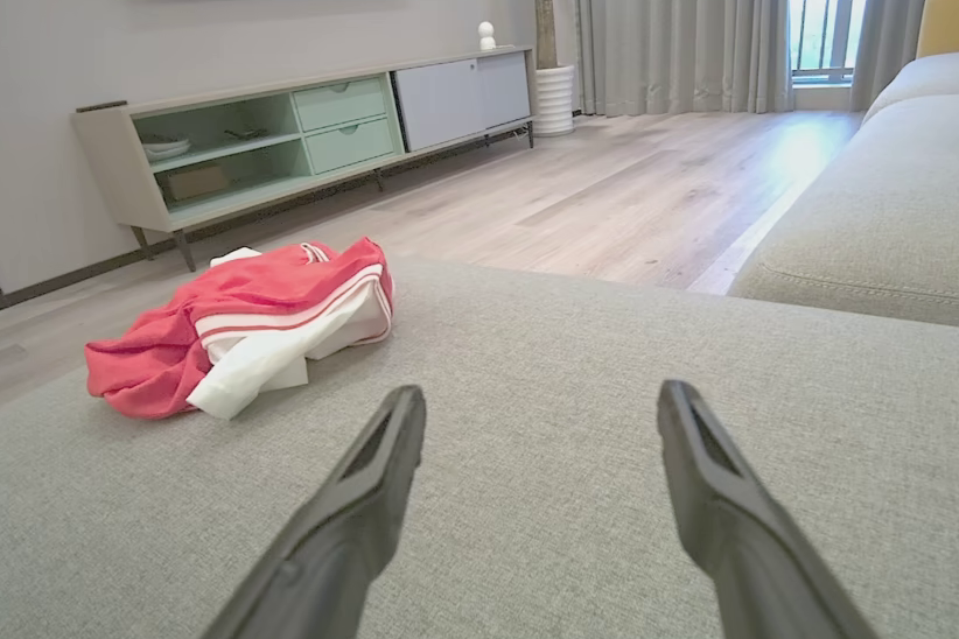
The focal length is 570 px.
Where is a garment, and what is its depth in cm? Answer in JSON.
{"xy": [285, 304], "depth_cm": 40.2}
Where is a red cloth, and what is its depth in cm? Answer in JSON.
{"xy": [151, 365], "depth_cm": 37.2}
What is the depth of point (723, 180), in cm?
215.2
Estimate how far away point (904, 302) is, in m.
0.512
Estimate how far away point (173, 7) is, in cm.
194.4
